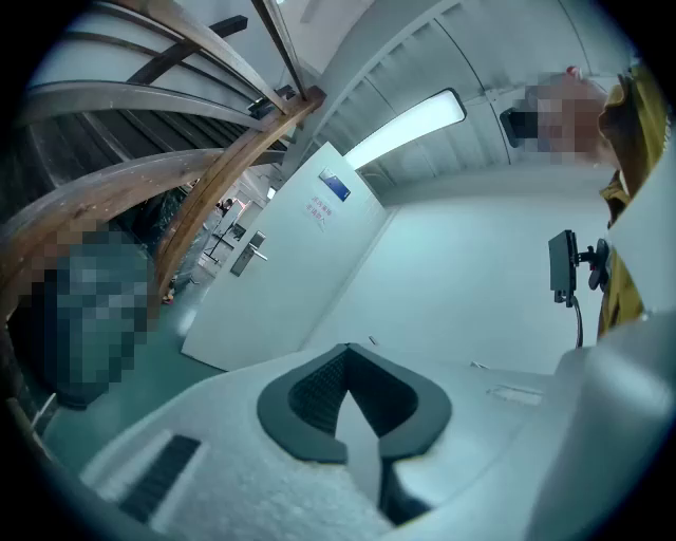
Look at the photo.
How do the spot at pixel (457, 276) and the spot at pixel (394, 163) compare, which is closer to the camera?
the spot at pixel (457, 276)
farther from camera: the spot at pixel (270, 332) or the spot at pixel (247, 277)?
the spot at pixel (270, 332)
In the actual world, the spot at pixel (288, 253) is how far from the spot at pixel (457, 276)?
approximately 1119mm
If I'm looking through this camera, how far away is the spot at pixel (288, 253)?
approximately 1134mm
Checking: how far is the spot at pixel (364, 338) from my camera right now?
approximately 1002mm
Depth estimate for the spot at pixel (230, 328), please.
approximately 1023mm
